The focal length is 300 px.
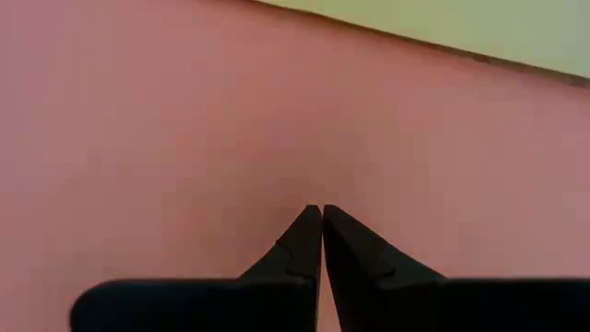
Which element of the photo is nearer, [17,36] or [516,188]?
[17,36]

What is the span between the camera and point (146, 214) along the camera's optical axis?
108mm

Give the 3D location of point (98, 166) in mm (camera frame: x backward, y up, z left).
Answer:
(-106, 0, 69)

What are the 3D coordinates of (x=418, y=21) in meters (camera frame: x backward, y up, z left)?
(-0.124, 0.060, -0.052)

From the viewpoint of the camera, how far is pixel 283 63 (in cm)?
11.6

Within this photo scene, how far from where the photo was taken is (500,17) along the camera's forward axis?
0.130 metres

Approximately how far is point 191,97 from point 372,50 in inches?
2.89

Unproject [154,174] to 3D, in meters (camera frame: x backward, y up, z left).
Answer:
(-0.109, -0.003, 0.051)

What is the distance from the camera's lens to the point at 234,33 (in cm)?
11.3

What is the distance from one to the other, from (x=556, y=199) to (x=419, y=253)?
2.81 inches

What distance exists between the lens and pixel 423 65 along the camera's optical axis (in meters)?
0.125

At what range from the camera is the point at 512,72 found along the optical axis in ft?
0.431

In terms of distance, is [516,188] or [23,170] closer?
[23,170]

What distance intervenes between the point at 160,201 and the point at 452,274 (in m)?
0.123

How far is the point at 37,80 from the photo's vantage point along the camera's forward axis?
0.103 meters

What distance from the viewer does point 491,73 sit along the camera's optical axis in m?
0.130

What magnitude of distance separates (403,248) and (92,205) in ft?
0.393

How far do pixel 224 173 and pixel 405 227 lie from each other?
0.252ft

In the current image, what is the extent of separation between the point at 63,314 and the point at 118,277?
22 millimetres

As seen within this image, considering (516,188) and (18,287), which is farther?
(516,188)

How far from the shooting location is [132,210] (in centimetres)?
10.8
